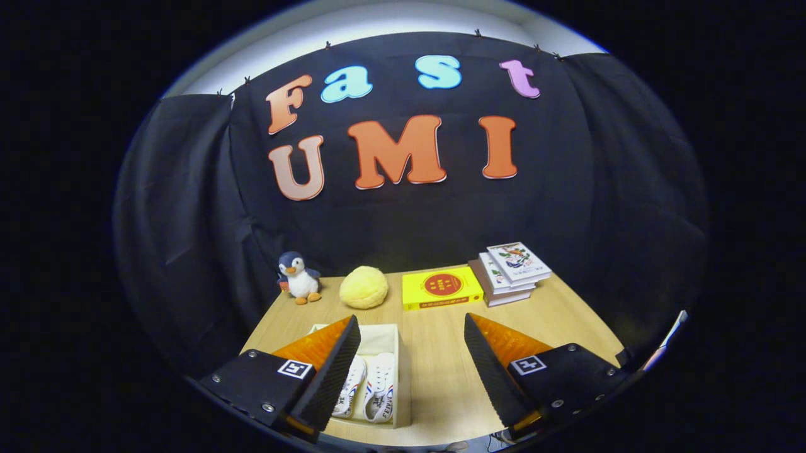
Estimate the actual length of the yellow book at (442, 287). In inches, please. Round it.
10 in
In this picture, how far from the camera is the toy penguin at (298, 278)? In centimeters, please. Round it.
65 cm
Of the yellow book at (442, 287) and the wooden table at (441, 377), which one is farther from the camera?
The yellow book
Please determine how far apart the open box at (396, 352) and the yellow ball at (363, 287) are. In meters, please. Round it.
0.33 m
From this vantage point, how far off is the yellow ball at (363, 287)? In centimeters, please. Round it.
60 cm
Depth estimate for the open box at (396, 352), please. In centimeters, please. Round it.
30 cm
